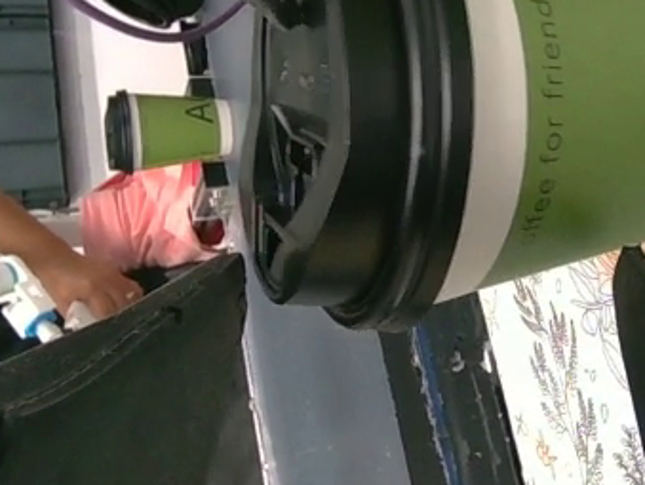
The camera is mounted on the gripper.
what depth is pixel <175, 324> at
Approx. 117 mm.
How far away does pixel <446, 419> sit from the point where this was shot?
Approx. 384 mm.
Is the distance from the camera to pixel <219, 472> greater than the distance to pixel <153, 463>?
Yes.
Range to pixel <385, 438>?
Approx. 472 mm.
Which one's nearer, pixel <613, 484> or pixel <379, 175>?
Pixel <379, 175>.
Give me the direct distance from pixel <175, 324> to pixel <385, 438>.
Approx. 376 mm.
If you measured straight from pixel <613, 484> to pixel <379, 175> with a ruler, what would you get?
Approx. 195 mm.
